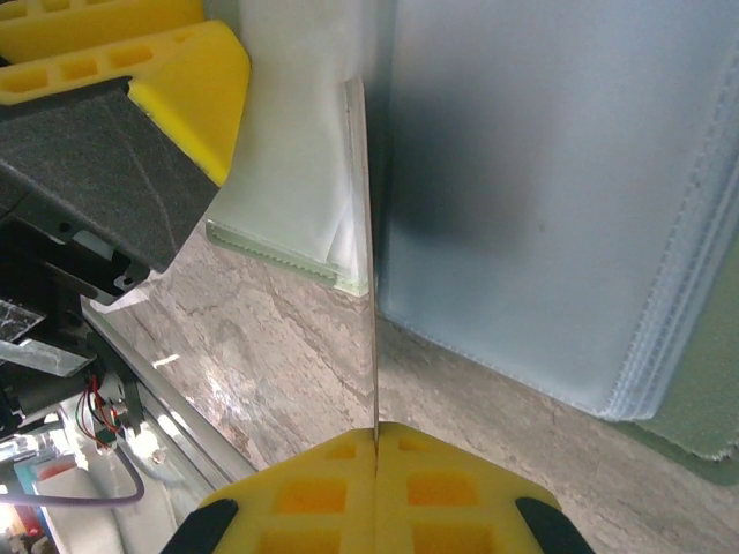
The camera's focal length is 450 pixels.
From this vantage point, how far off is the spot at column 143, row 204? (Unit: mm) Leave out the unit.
120

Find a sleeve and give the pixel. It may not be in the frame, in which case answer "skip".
column 554, row 209

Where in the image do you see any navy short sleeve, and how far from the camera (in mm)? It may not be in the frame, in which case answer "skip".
skip

